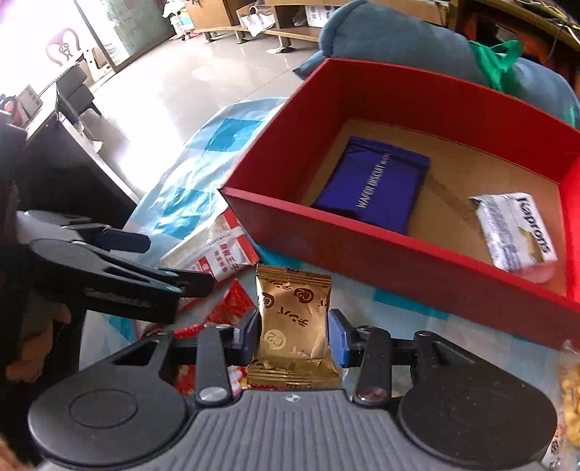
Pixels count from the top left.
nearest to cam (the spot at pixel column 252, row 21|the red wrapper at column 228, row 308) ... the red wrapper at column 228, row 308
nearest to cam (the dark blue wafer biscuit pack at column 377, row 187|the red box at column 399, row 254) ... the red box
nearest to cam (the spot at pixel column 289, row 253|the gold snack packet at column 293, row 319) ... the gold snack packet at column 293, row 319
